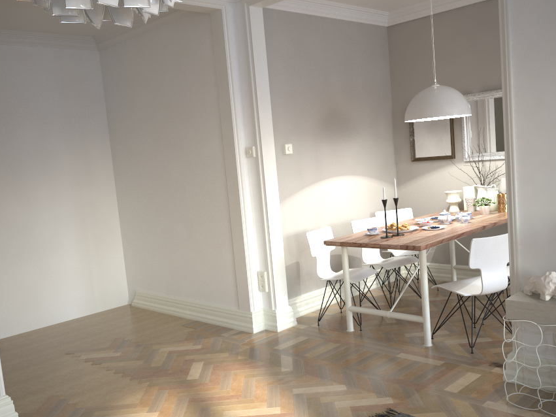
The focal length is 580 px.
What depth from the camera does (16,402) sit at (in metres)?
3.70

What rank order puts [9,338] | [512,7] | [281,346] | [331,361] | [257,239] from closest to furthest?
[512,7]
[331,361]
[281,346]
[257,239]
[9,338]

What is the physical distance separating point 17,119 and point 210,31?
2.09 m

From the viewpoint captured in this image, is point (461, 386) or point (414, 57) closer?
point (461, 386)

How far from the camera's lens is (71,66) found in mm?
5758

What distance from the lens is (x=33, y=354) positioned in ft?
15.4

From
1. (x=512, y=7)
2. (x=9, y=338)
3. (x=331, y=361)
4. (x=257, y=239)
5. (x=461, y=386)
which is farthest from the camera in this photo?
(x=9, y=338)

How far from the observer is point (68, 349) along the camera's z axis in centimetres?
475

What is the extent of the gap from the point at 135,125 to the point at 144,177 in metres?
0.52

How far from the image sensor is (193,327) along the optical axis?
16.7 feet

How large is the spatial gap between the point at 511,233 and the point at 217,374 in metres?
2.08

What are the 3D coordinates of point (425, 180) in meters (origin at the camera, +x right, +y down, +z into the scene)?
(1.53, -0.29, 6.07)

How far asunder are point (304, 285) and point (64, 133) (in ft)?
9.18

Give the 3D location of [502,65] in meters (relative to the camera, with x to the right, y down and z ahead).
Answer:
(1.24, -0.79, 3.26)

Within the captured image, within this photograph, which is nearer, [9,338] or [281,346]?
[281,346]

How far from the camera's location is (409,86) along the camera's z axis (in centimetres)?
607

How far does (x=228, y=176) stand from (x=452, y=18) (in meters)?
2.74

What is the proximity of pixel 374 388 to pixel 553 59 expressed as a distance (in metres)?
2.07

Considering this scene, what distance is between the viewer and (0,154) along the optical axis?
5265 millimetres

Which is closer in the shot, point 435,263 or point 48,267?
point 48,267

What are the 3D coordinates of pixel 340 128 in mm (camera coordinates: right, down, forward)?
(596, -768, 5620)

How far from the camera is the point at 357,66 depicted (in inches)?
229

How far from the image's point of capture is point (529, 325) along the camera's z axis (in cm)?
332
